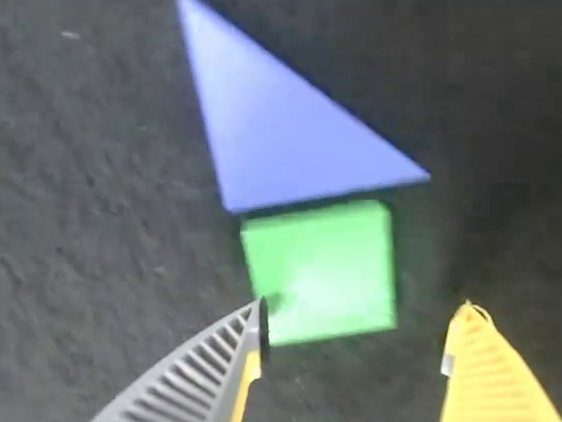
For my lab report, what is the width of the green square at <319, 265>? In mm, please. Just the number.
39
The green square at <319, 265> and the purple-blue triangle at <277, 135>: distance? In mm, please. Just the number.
36
